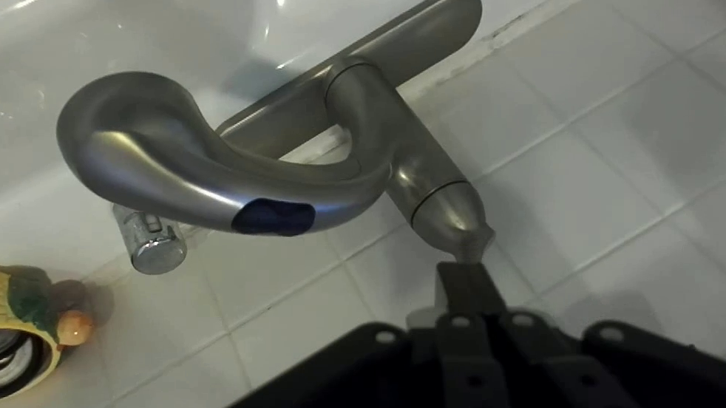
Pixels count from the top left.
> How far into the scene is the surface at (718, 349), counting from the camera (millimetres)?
346
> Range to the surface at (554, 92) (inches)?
18.9
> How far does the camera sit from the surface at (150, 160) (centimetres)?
20.0
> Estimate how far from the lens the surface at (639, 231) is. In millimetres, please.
398
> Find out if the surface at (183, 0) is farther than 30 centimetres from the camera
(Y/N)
Y
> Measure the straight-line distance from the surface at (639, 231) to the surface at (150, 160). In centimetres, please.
34.6
